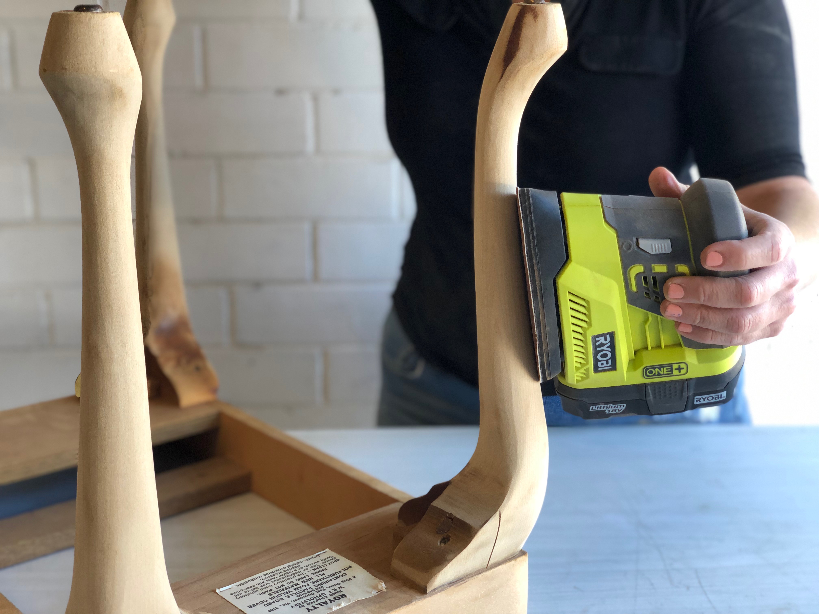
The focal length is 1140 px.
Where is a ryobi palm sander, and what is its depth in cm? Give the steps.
Pixel: (624, 297)
Edge pixels: (609, 196), (640, 413)
Span in the image = sqrt((640 - 609)^2 + (413 - 196)^2) = 219 px
Actual span ≈ 14.0 cm
Depth = focal length * actual span / span in the image = 1140 * 14.0 / 219 = 72.9 cm
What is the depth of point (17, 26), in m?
0.806
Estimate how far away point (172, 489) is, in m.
0.965
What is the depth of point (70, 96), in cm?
60.5
